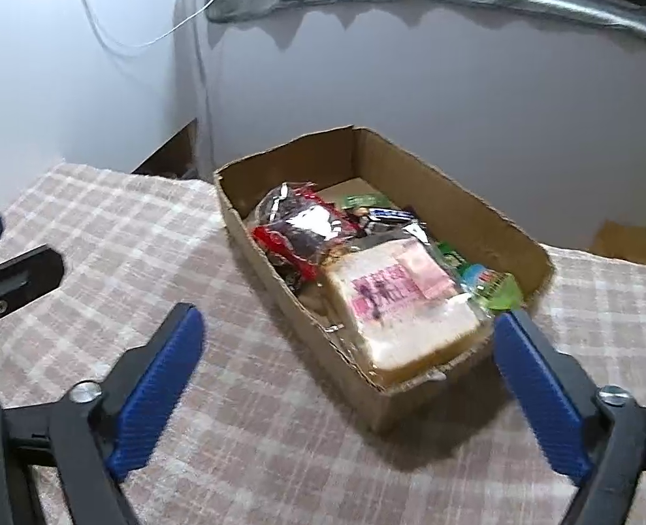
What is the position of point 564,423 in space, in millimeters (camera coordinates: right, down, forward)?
(49, 35, 68)

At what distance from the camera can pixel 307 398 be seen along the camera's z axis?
26.4 centimetres

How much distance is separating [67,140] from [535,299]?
2.147 ft

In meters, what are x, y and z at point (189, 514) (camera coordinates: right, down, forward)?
(-0.081, 0.156, 0.200)

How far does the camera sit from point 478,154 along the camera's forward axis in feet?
2.398

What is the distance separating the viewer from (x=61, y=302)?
1.035 feet

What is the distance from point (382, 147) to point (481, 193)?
0.485 m

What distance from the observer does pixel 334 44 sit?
669mm

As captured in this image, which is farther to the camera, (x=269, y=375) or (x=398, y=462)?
(x=269, y=375)

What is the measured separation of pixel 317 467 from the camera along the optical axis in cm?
22.7

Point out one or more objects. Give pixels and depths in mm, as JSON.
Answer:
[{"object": "chocolate bar", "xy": [390, 214], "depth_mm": 343}, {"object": "shallow cardboard box", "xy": [494, 213], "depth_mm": 298}, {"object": "checked cloth", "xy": [279, 474], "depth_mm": 223}, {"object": "dark red snack bag", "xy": [302, 229], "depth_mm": 300}]

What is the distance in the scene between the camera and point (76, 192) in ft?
1.429

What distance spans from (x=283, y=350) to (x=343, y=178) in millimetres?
215

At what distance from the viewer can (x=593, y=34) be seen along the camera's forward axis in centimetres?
50.1

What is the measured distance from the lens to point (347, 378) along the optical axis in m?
0.232

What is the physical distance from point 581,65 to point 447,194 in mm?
499

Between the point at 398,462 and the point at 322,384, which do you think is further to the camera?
the point at 322,384

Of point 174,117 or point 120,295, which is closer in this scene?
point 120,295
